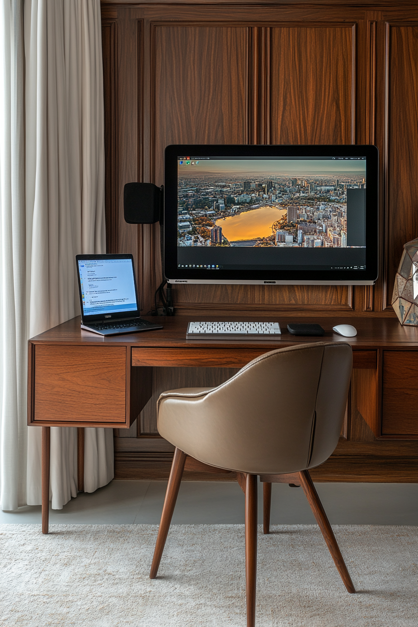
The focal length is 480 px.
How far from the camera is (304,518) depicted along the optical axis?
2.11m

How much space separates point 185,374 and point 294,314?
0.63 m

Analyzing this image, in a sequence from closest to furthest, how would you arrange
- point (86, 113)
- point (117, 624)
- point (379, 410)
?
point (117, 624)
point (379, 410)
point (86, 113)

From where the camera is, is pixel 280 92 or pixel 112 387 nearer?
pixel 112 387

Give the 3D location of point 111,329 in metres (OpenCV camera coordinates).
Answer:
(-0.39, 0.06, 1.92)

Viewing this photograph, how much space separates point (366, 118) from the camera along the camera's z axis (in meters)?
2.38

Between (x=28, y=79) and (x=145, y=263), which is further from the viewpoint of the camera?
(x=145, y=263)

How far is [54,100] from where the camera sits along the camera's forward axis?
208 centimetres

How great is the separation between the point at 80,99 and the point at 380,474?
2.36 metres

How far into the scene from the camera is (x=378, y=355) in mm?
1762

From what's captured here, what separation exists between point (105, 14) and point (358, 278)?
5.86 feet

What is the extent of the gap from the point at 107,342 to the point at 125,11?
1687mm

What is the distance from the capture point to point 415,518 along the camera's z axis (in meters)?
2.11

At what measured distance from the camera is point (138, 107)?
2398mm

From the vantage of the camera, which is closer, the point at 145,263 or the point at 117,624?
the point at 117,624

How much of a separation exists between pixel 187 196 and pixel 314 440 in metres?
1.38

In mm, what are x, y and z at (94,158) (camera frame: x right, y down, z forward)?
(-543, -733, 2291)

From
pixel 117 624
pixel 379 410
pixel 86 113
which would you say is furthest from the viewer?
pixel 86 113

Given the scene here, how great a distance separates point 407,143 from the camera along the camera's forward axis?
7.80 feet

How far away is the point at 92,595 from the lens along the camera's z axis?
1.58 m

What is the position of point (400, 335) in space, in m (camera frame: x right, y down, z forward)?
(0.75, 0.09, 1.91)

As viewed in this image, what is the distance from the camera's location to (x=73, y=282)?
7.44 feet

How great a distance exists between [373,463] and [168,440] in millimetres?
1362
